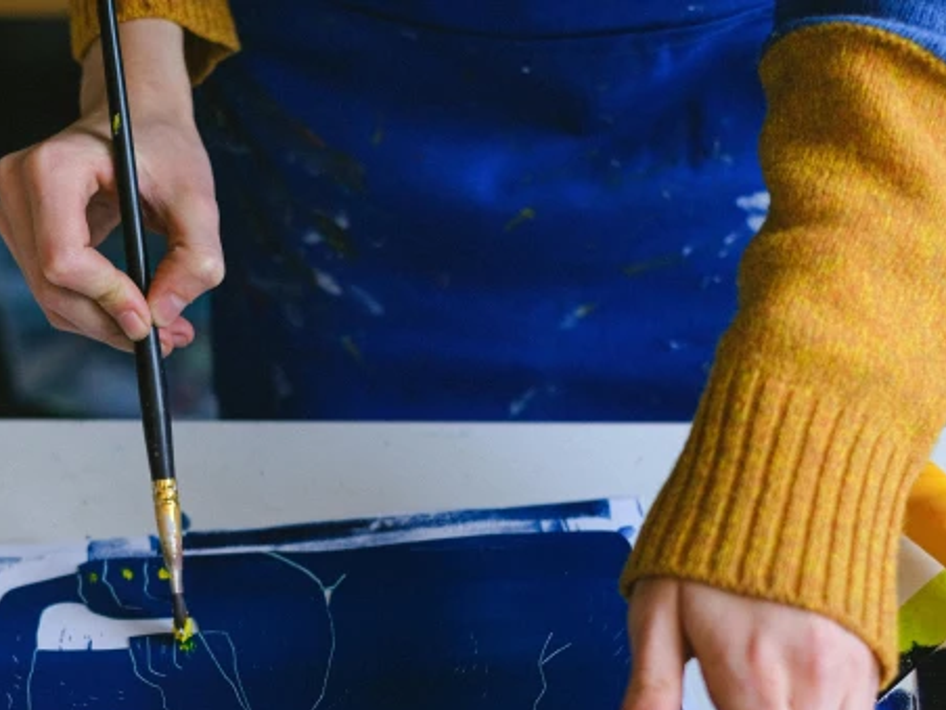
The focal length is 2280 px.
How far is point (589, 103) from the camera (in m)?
1.303
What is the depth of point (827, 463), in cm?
96.5
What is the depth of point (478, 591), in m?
1.142
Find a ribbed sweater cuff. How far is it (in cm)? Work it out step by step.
Location: (787, 505)
Edges: (674, 470), (898, 539)
Size in pixels = sqrt((898 - 674)^2 + (539 - 470)^2) = 234 px
Actual size: about 9.9 cm
Distance from the camera = focal length * actual size / size in pixels = 2280 * 9.9 / 234 = 96.5 cm
